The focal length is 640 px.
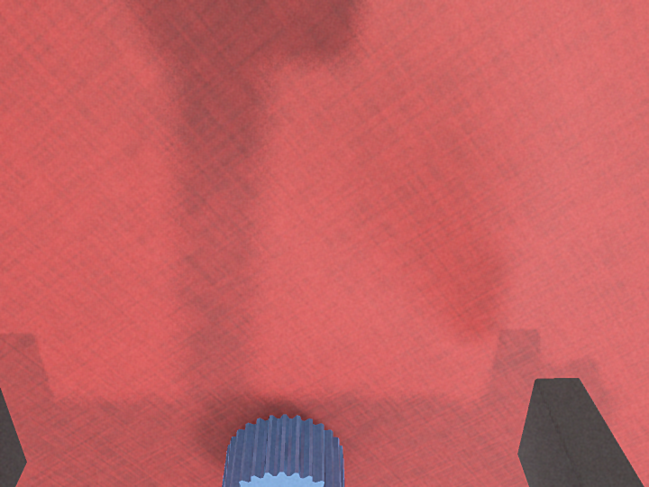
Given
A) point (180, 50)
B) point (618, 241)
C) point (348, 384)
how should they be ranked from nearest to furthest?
point (180, 50) < point (618, 241) < point (348, 384)

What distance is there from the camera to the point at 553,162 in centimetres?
12.8

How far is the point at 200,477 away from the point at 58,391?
4.7cm

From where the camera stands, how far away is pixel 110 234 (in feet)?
0.45

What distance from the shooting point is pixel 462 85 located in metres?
0.12

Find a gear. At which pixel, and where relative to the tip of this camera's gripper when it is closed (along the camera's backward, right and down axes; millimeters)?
(284, 455), offset (-22, 1, 14)

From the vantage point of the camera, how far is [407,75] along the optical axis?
118 mm

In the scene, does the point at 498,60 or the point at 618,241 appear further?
the point at 618,241

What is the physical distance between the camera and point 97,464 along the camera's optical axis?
175mm

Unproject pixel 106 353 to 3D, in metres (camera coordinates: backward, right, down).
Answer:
(-0.154, -0.053, 0.027)

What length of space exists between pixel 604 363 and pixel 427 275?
0.176ft

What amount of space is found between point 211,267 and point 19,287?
4.4 centimetres

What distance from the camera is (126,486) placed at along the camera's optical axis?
7.11 inches

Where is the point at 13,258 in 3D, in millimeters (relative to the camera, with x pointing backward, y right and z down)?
(-139, -68, 3)

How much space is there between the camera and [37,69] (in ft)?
0.38

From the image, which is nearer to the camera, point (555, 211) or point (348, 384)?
point (555, 211)

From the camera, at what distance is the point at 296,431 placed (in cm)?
16.1

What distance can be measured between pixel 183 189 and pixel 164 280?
24mm
